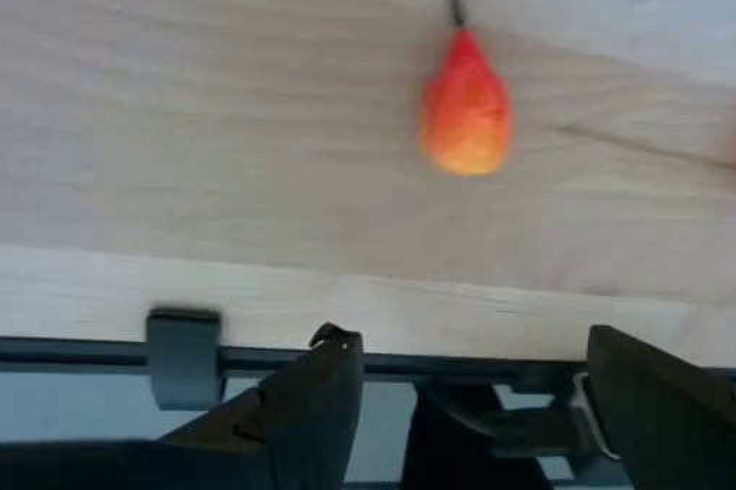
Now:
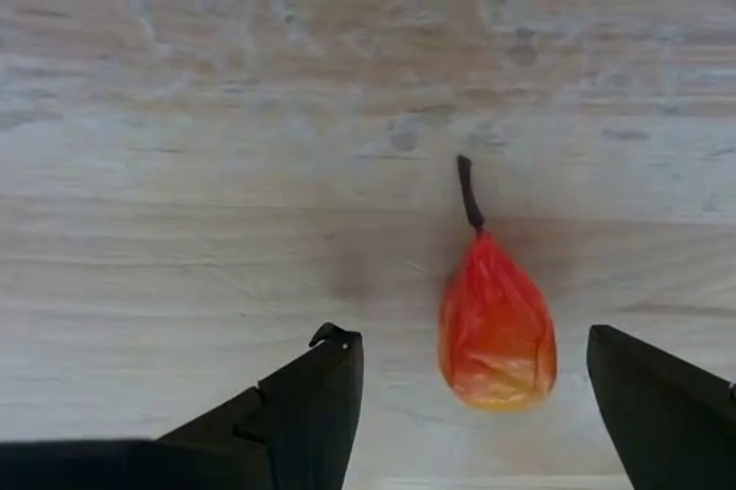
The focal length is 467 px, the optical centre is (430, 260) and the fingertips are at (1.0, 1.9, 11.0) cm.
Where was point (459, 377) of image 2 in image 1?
[435, 136]
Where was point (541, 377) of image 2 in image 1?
[497, 138]
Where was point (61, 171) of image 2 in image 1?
out of view
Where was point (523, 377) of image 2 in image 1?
[485, 139]
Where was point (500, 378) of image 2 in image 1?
[467, 136]
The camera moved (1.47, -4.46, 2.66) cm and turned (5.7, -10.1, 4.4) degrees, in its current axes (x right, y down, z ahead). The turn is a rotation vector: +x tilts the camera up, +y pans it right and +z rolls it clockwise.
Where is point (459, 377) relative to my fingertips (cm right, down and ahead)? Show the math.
Same point in image 1: (435, 136)
Lens distortion: small
Corrected for the turn = (435, 136) rotated by (-5.7, 10.1, -4.4) degrees = (510, 180)
Parallax in y = 180 - 377 = -197 px
Pixels from centre = 180 - 260 = -80 px
Depth = (focal length × move down - pixels from centre × move ahead) / parallax = (467 × (-4.46) - (-80) × 2.66) / (-197) = (-2082.82 - (-212.8)) / (-197) = -1870.02 / (-197) = 9.5 cm
Right of the camera = (x - centre x) × depth / focal length = (459 - 430) × 9.5 / 467 = 0.6 cm
Down from the camera = (y - centre y) × depth / focal length = (377 - 260) × 9.5 / 467 = 2.4 cm
From the fingertips = (right, down, depth) - fingertips = (0.6, 2.4, 9.5) - (1.0, 1.9, 11.0) = (-0.4, 0.5, -1.5) cm
Between the fingers? yes
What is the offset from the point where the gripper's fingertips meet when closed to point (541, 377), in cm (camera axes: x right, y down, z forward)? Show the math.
Same point in image 1: (497, 138)
Lens distortion: small
Corrected for the turn = (497, 138) rotated by (-5.7, 10.1, -4.4) degrees = (573, 175)
Parallax in y = 175 - 377 = -202 px
Pixels from centre = 175 - 260 = -85 px
Depth = (focal length × move down - pixels from centre × move ahead) / parallax = (467 × (-4.46) - (-85) × 2.66) / (-202) = (-2082.82 - (-226.1)) / (-202) = -1856.72 / (-202) = 9.2 cm
Right of the camera = (x - centre x) × depth / focal length = (541 - 430) × 9.2 / 467 = 2.2 cm
Down from the camera = (y - centre y) × depth / focal length = (377 - 260) × 9.2 / 467 = 2.3 cm
From the fingertips = (right, down, depth) - fingertips = (2.2, 2.3, 9.2) - (1.0, 1.9, 11.0) = (1.2, 0.4, -1.8) cm
Between the fingers? yes
